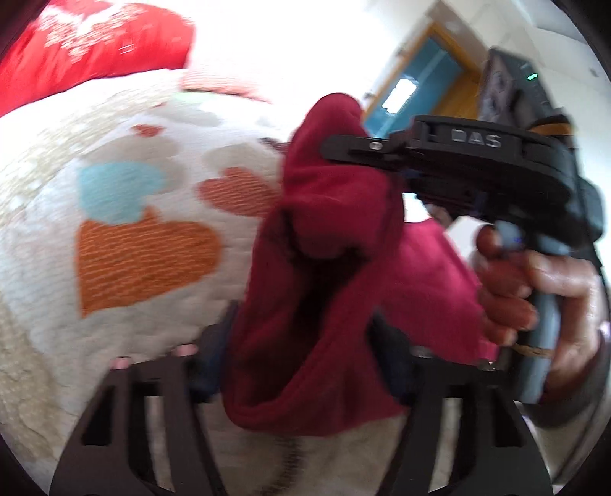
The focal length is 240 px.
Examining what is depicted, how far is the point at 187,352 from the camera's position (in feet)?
0.241

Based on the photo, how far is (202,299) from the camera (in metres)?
0.142

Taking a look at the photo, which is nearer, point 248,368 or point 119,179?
point 248,368

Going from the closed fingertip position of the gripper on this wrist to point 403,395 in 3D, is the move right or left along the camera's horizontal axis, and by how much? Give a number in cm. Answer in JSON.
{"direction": "right", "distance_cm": 3.3}

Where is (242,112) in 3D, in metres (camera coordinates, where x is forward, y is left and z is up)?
(0.398, 0.119, 0.271)

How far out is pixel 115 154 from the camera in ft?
0.597

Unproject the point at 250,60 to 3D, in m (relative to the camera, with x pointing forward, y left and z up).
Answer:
(0.369, 0.110, 0.398)

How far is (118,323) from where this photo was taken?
0.100 meters

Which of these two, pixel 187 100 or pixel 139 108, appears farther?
pixel 187 100

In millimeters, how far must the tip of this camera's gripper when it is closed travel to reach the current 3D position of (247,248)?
85

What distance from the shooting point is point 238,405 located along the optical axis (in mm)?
88

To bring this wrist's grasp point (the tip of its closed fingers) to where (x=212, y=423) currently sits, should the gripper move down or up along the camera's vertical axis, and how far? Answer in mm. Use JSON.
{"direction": "down", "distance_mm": 58}

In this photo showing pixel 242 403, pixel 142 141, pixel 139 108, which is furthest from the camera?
pixel 139 108

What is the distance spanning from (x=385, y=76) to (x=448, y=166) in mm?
2982

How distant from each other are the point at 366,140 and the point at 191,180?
180 millimetres

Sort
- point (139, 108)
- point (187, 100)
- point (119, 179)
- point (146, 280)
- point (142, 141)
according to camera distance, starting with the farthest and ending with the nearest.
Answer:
point (187, 100) → point (139, 108) → point (142, 141) → point (119, 179) → point (146, 280)

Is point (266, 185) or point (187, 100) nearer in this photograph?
point (266, 185)

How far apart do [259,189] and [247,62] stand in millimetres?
345

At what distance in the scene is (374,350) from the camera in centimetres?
8.9

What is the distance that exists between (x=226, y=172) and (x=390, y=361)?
0.250 meters

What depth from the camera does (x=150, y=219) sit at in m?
0.161

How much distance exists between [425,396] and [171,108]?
46.0cm

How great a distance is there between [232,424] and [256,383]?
0.124 feet

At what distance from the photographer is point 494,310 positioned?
95 mm

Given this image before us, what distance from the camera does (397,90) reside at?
243.3 centimetres

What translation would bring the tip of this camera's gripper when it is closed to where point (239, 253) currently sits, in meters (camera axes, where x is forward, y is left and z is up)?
(0.053, 0.050, 0.032)

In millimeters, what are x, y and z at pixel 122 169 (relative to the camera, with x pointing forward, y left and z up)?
(175, 181, 81)
